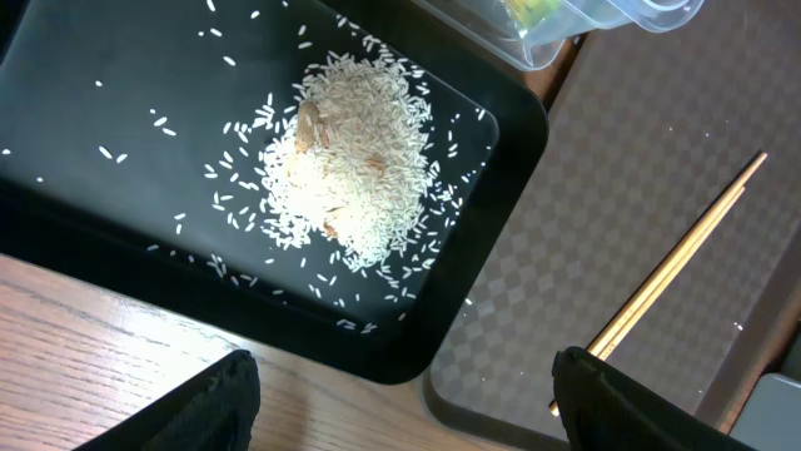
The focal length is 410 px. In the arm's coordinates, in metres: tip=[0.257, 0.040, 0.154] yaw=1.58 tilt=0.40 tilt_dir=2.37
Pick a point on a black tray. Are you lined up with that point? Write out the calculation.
Black tray: at (84, 218)
Where the gripper would land: (326, 235)
Error right in the picture ≈ -0.127 m
Error up in the picture ≈ 0.015 m
Picture right, in the arm's axes = (cos(yaw), sin(yaw)) = (cos(1.58), sin(1.58)) = (-0.009, 1.000)
Picture up, in the arm's axes = (-sin(yaw), cos(yaw)) = (-1.000, -0.009)
Move = error right × picture right + error up × picture up = -0.127 × (-0.009, 1.000) + 0.015 × (-1.000, -0.009) = (-0.014, -0.127) m
Goal = tip + move = (0.257, 0.040) + (-0.014, -0.127) = (0.243, -0.087) m
Distance to move = √((-0.014)² + (-0.127)²) = 0.128 m
Lined up (within 0.02 m)? 0.128 ≥ 0.02, so no
